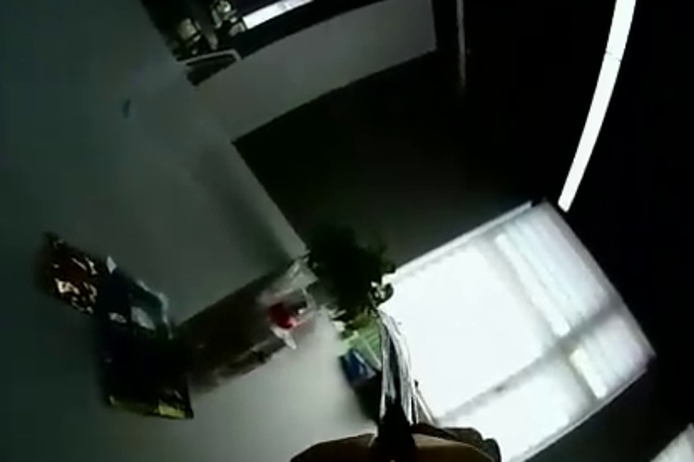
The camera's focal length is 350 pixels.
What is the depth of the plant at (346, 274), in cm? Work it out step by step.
Real size ≈ 25.1 cm
Opposite edges: (323, 286), (385, 255)
Size in the image = √((385 − 323)² + (286 − 255)²) = 69 px
Distance from the camera = focal length × real size ÷ size in the image = 350 × 25.1 ÷ 69 = 127.3 cm
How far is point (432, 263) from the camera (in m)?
2.85
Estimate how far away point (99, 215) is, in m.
0.29
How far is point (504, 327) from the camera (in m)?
2.55
